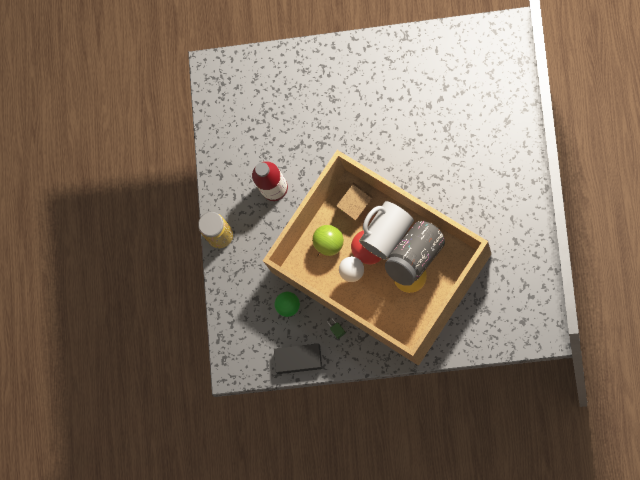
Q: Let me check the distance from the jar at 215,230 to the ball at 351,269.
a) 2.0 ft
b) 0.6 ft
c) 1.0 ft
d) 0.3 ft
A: c
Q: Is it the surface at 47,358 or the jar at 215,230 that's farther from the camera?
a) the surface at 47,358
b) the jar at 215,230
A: a
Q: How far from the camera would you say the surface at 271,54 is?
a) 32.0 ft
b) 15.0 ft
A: b
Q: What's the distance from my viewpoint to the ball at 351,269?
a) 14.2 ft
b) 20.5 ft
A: a
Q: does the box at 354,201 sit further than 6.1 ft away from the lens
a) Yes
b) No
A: a
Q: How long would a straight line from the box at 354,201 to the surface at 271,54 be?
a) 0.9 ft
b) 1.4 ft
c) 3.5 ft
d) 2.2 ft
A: b
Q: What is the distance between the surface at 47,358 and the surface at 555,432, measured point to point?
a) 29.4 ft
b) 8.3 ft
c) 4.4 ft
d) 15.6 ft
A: c
